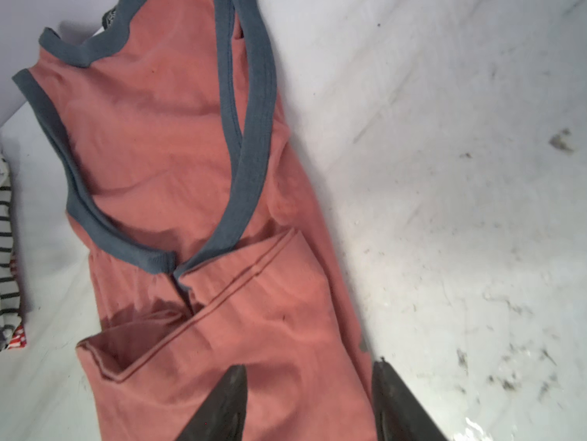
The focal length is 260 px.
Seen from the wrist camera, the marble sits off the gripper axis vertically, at 1.0 inches up.
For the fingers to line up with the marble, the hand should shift 3.9 inches to the right.
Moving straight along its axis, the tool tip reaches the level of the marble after 2.0 inches.
